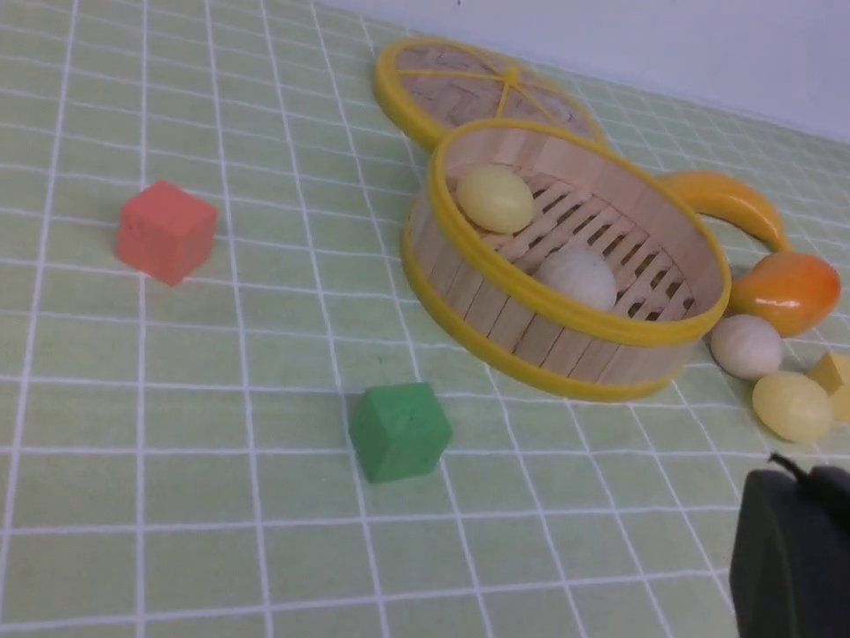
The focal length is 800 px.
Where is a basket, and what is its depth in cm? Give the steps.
Pixel: (596, 355)
Edges: (427, 182), (694, 345)
Size in pixels = √((694 - 427)² + (345 - 182)²) = 313 px
Physical size ≈ 19.3 cm
Depth = focal length · physical size / size in pixels = 800 · 19.3 / 313 = 49.3 cm
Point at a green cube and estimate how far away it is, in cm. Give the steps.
Pixel: (398, 422)
Edges: (352, 440), (448, 421)
Size in pixels = √((448 - 352)² + (440 - 421)²) = 98 px
Physical size ≈ 4.9 cm
Depth = focal length · physical size / size in pixels = 800 · 4.9 / 98 = 40.0 cm
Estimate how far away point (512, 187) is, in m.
0.524
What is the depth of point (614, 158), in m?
0.620
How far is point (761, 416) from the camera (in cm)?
53.9
